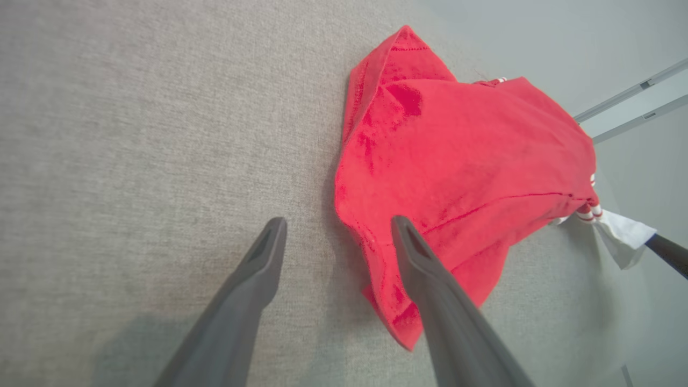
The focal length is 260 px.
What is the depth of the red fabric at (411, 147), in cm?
16.9
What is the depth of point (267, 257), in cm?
8.3
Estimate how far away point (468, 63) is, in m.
0.32
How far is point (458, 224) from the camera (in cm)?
15.3
